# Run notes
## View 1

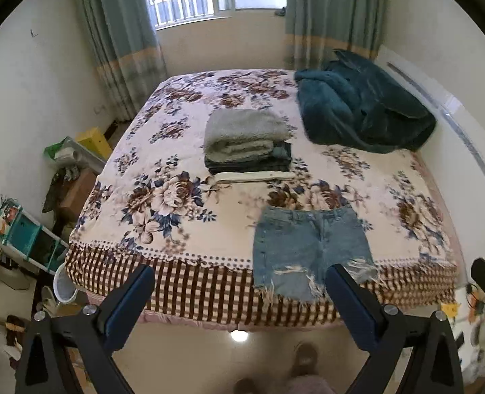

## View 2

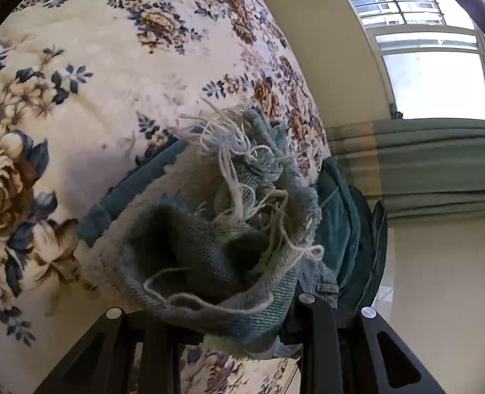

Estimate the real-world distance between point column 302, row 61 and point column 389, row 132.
About 85.3 cm.
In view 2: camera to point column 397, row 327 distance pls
About 88.1 cm.
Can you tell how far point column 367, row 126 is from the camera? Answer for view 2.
About 131.4 cm.
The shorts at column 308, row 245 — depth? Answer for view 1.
About 71.0 cm.
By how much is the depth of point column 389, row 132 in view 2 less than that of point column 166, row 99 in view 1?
24.6 cm.
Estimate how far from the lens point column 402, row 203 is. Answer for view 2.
About 147.0 cm.
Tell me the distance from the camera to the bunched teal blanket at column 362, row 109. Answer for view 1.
About 92.7 cm.
